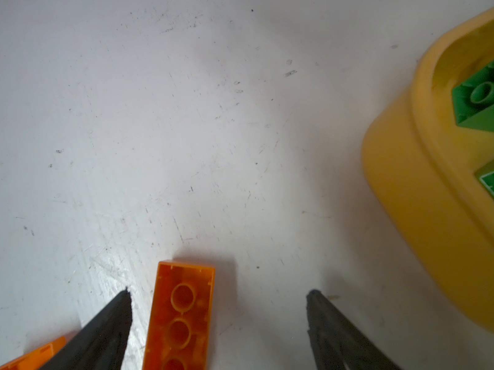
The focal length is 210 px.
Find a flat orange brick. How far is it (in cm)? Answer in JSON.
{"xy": [181, 320], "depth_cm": 10.8}
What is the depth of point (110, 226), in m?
0.143
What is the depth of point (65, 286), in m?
0.133
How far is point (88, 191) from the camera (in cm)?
14.9
